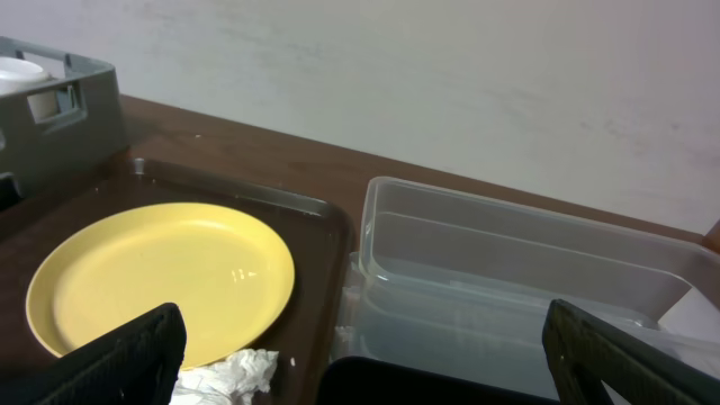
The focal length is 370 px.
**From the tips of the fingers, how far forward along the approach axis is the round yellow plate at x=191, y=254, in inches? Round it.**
Close to 8 inches.

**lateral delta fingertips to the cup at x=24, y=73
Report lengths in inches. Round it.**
Maybe 13 inches left.

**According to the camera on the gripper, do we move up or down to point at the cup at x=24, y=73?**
That's a move up.

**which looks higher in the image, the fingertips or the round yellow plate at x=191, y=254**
In the image, the round yellow plate at x=191, y=254 appears higher than the fingertips.

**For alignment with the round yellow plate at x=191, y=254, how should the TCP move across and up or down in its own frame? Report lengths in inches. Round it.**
Go 6 inches left and 4 inches down.

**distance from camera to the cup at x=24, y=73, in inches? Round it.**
14 inches or so.

